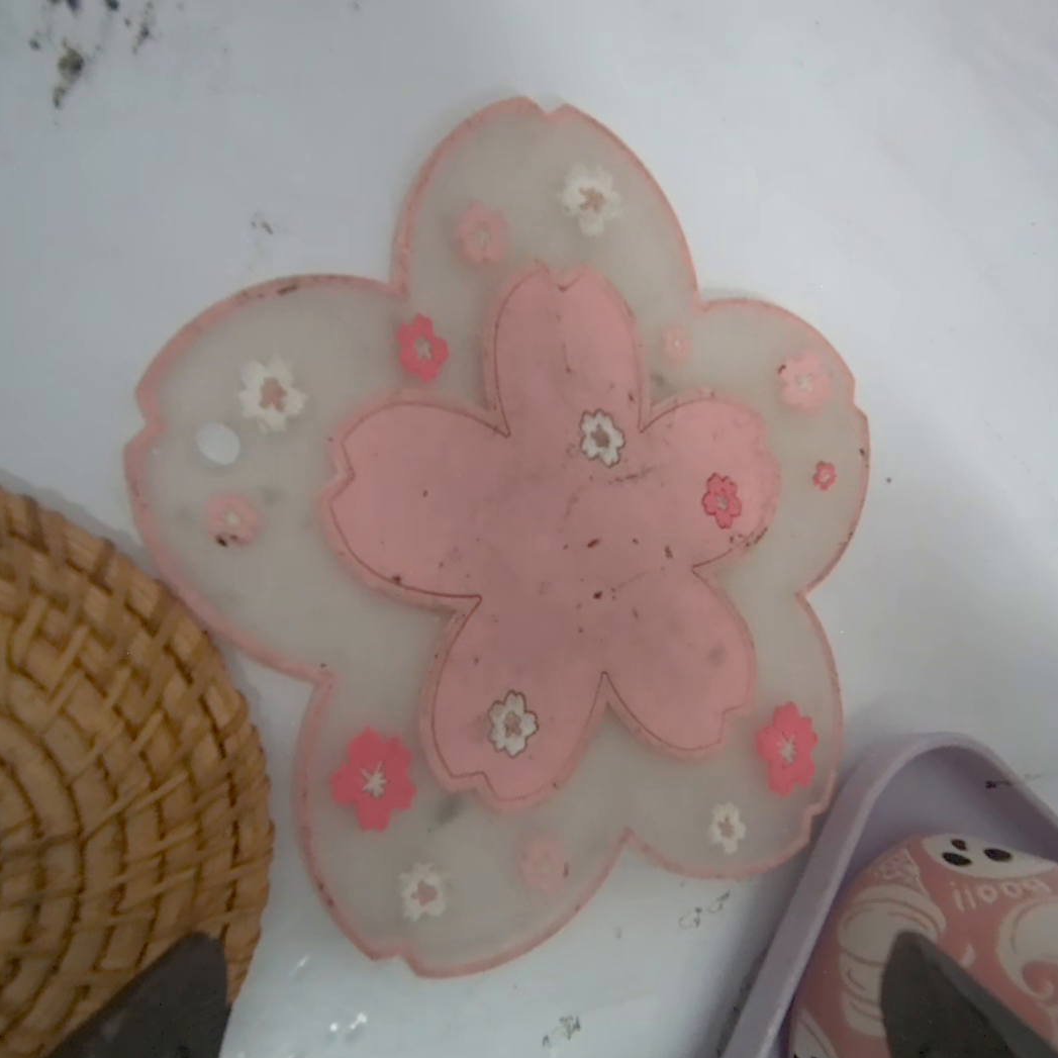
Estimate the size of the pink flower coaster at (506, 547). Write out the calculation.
Actual size: about 13.5 cm
Opposite edges: (395, 250), (706, 875)
Size in pixels = sqrt((706 - 395)^2 + (875 - 250)^2) = 698 px
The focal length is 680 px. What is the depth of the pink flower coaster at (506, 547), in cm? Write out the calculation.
Distance = focal length * actual size / size in pixels = 680 * 13.5 / 698 = 13.2 cm
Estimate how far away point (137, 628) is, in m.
0.103
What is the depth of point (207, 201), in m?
0.113
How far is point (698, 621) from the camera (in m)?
0.151
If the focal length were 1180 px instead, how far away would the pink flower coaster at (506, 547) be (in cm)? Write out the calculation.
Distance = focal length * actual size / size in pixels = 1180 * 13.5 / 698 = 22.8 cm
